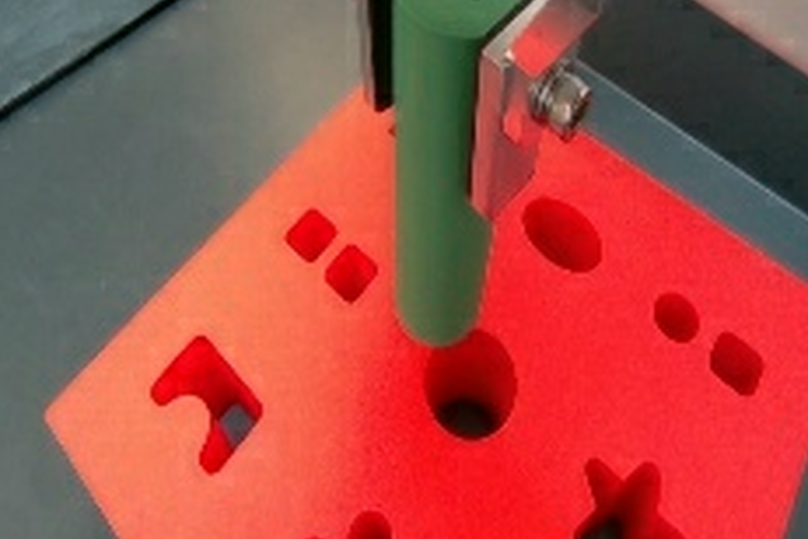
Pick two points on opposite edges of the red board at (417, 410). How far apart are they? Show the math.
Real size ~ 26.7 cm
Opposite edges: (98, 357), (798, 475)
Size in pixels = sqrt((798 - 98)**2 + (475 - 357)**2) = 710 px
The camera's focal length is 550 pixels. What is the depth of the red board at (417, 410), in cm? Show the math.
Distance = focal length * real size / size in pixels = 550 * 26.7 / 710 = 20.7 cm
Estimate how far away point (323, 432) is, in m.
0.20
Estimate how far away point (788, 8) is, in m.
0.06
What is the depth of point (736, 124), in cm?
31.6
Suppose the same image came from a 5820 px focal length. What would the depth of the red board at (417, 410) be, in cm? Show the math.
Distance = focal length * real size / size in pixels = 5820 * 26.7 / 710 = 218.9 cm
